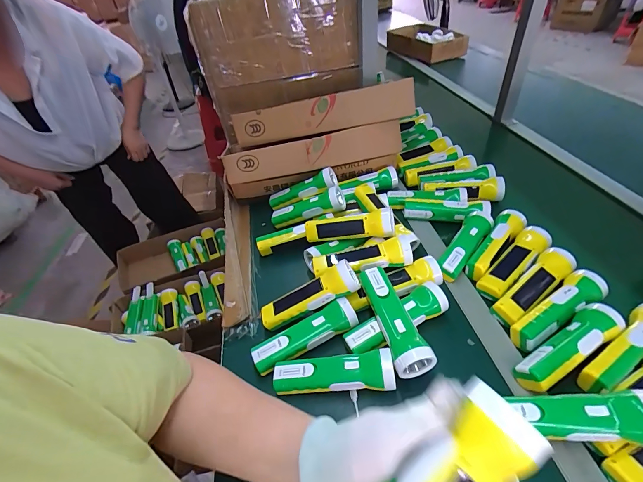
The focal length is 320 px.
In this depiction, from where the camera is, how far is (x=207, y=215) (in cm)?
146.0

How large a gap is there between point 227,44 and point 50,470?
899 mm

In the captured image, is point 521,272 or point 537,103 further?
point 537,103

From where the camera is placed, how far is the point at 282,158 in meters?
0.724

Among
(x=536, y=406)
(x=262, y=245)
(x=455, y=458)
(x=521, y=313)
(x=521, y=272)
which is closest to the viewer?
(x=455, y=458)

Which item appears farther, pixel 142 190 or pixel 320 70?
pixel 142 190

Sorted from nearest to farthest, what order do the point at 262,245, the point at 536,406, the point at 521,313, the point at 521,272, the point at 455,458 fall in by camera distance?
the point at 455,458, the point at 536,406, the point at 521,313, the point at 521,272, the point at 262,245

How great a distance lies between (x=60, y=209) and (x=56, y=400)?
262.6cm

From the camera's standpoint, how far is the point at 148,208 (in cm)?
140.9

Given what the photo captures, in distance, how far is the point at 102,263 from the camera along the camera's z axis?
1.975 metres

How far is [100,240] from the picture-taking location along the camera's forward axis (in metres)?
1.310

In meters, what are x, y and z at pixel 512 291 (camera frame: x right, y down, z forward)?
(0.305, 0.081, 0.516)

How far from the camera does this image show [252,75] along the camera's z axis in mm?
874

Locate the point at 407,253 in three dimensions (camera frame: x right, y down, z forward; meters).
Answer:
(0.145, 0.021, 0.540)

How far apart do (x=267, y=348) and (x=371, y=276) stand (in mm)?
193

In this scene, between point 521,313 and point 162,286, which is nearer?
point 521,313

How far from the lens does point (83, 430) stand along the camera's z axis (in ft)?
0.674

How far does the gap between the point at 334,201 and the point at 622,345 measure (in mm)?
496

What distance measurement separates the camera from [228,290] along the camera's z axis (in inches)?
23.08

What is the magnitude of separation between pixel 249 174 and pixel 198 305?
580mm

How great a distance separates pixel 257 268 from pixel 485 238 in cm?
44.8

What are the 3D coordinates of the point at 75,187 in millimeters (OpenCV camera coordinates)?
(-891, -194, 1172)

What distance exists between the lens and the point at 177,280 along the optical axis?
1137 mm
